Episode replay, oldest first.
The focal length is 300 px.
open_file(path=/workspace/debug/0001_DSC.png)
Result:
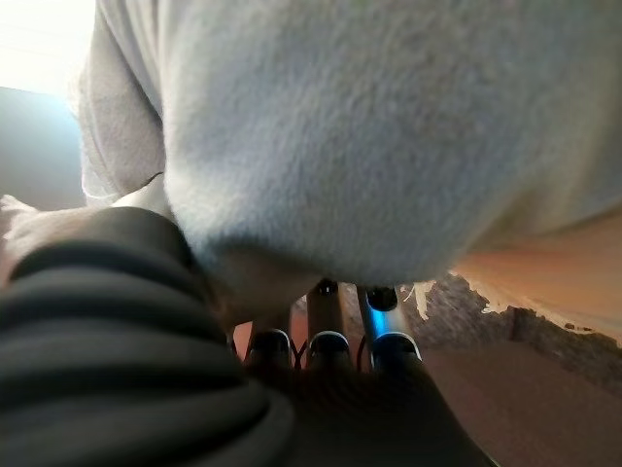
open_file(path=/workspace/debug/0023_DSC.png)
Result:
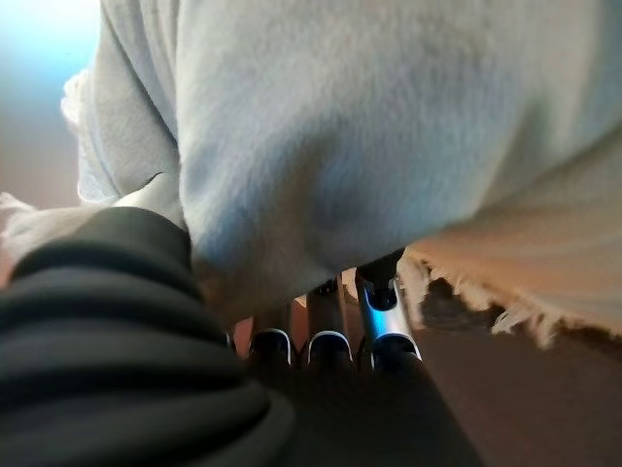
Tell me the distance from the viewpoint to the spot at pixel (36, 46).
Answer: 19.8 inches
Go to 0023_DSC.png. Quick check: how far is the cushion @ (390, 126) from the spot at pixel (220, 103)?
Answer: 1.3 inches
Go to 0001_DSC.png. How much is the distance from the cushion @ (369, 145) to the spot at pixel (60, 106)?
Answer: 30.8 inches
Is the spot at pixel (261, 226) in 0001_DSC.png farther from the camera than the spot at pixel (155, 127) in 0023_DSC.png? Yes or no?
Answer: no
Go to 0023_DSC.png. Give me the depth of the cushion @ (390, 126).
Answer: 2.2 inches
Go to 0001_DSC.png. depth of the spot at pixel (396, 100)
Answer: 2.1 inches
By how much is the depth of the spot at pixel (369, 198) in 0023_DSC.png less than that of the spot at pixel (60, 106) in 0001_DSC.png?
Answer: 22.5 inches
